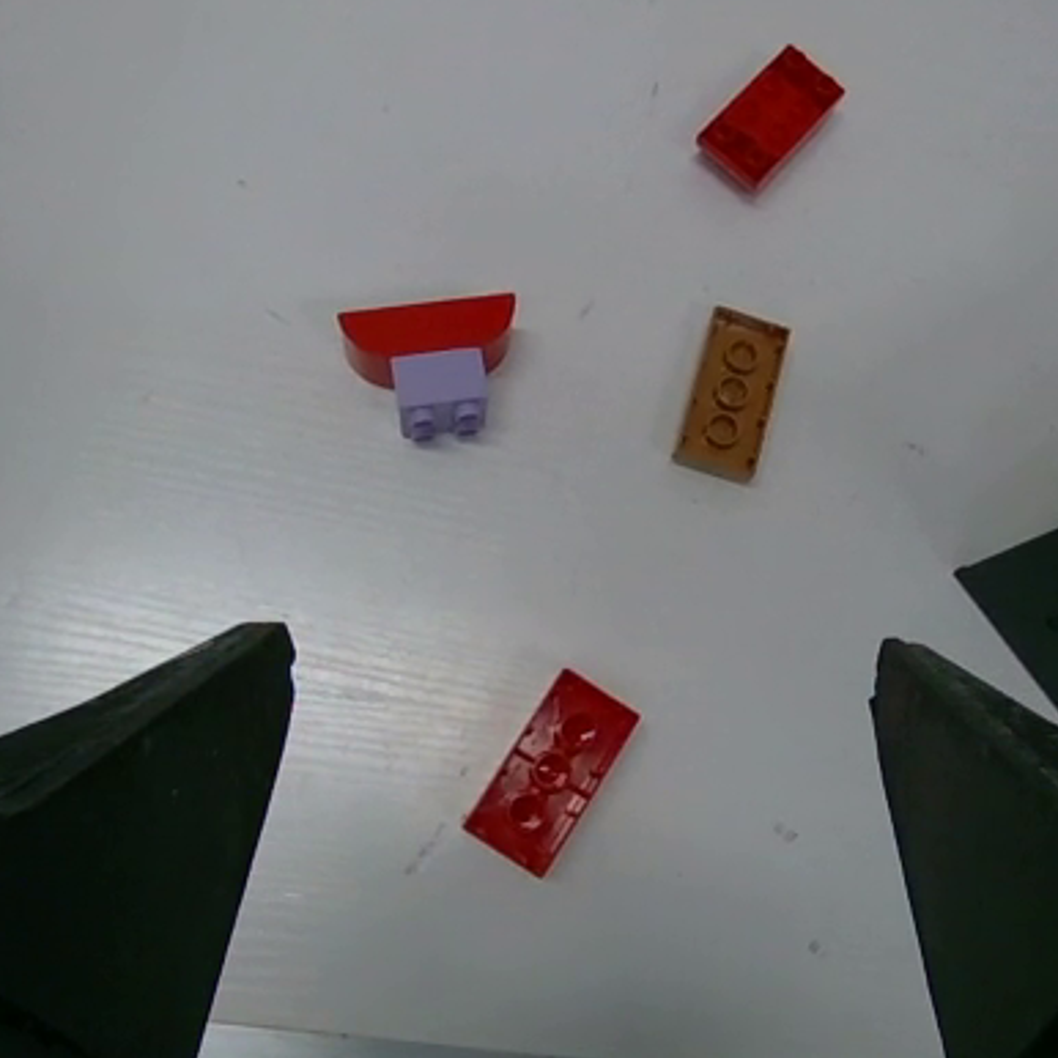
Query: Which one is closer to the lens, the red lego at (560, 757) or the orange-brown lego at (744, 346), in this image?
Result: the red lego
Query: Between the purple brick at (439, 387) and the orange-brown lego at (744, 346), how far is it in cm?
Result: 12.3 cm
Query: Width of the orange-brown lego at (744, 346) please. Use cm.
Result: 3.2 cm
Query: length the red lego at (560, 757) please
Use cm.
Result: 6.3 cm
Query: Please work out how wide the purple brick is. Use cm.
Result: 3.0 cm
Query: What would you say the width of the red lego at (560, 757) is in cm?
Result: 3.1 cm
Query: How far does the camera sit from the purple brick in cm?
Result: 37.4 cm
